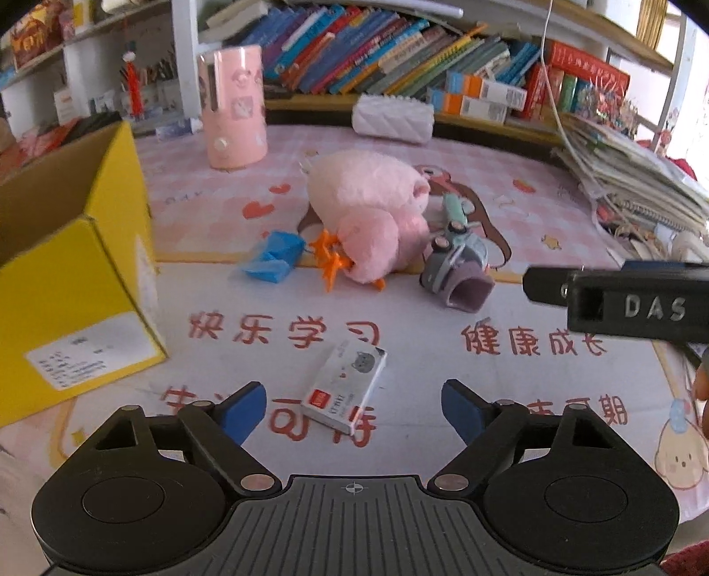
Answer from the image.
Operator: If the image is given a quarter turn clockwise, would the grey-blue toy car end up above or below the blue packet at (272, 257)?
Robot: below
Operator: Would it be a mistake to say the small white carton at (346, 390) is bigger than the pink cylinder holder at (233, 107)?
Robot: yes
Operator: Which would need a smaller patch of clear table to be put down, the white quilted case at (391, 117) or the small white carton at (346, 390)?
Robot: the small white carton
